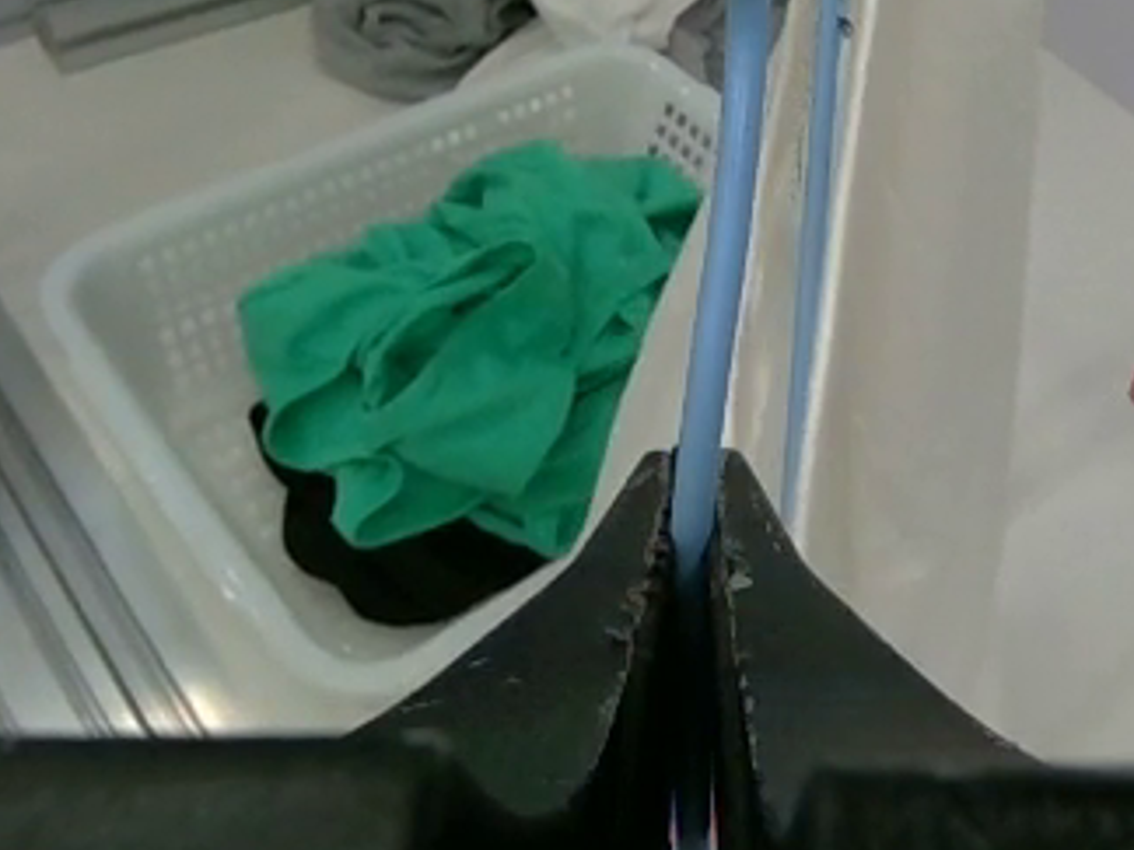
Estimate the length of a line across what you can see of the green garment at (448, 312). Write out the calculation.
Physical size ~ 19.4 cm
Endpoints: (363, 548), (506, 153)
Apparent size = sqrt((506 - 363)**2 + (548 - 153)**2) = 420 px
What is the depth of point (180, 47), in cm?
85.5
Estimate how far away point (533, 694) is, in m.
0.086
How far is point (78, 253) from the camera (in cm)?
59.4
